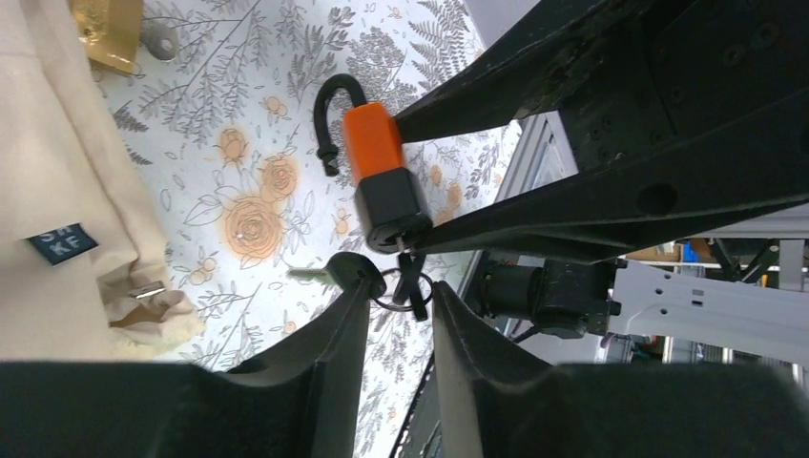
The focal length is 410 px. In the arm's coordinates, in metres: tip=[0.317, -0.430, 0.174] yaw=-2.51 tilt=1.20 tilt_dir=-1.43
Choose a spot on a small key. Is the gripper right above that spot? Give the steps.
Small key: pixel (349, 267)
Going straight down, the gripper lands at: (202, 278)
Offset right in the image ≈ -0.011 m (measured in the arm's xy plane; from this camera angle, the point appears right of the landing spot)
Offset up in the image ≈ 0.005 m
Image right, in the arm's axes = (cos(yaw), sin(yaw)) = (cos(-2.51), sin(-2.51)) = (-0.807, -0.590)
Image up, in the arm's axes = (-sin(yaw), cos(yaw)) = (0.590, -0.807)
Move = offset right * image right + offset up * image up = -0.011 * (-0.807, -0.590) + 0.005 * (0.590, -0.807) = (0.012, 0.002) m
Goal = tip + move = (0.317, -0.430) + (0.012, 0.002) = (0.329, -0.428) m
Distance to move = sqrt(0.012^2 + 0.002^2) = 0.012 m
Lined up (within 0.02 m)? 0.012 < 0.02, so yes
